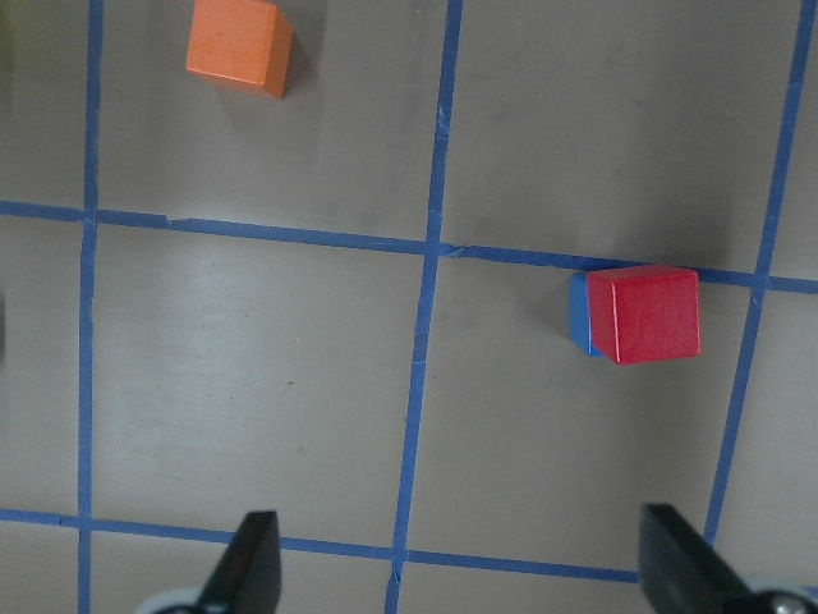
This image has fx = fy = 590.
Only counting the approach direction, the red block at (643, 310) is forward of the fingertip plane by 18 cm.
Aligning the claw with the blue block at (578, 303) in the tool frame takes 10 cm to the right and 4 cm up.
For the fingertips to be even with the blue block at (578, 303), the arm must advance 25 cm.
Relative to where the gripper currently aims, the red block at (643, 310) lies 12 cm to the right and 4 cm up.
